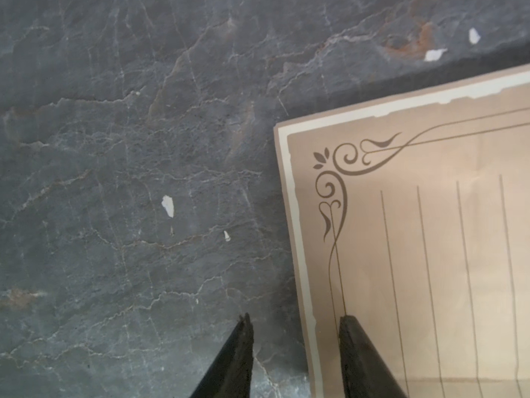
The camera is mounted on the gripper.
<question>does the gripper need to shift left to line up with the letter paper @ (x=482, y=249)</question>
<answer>no</answer>
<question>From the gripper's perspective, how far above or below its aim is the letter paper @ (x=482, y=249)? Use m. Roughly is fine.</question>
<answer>up by 0.03 m</answer>
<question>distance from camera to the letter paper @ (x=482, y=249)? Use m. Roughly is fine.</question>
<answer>0.09 m</answer>
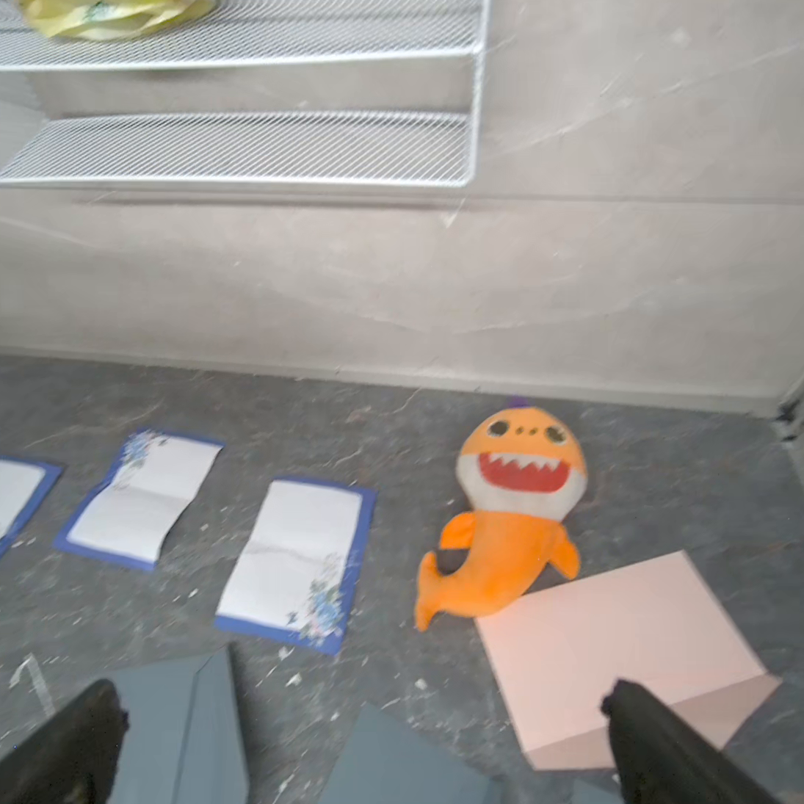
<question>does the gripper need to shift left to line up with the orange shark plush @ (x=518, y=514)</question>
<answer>no</answer>
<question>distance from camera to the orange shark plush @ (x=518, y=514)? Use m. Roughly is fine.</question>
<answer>0.44 m</answer>
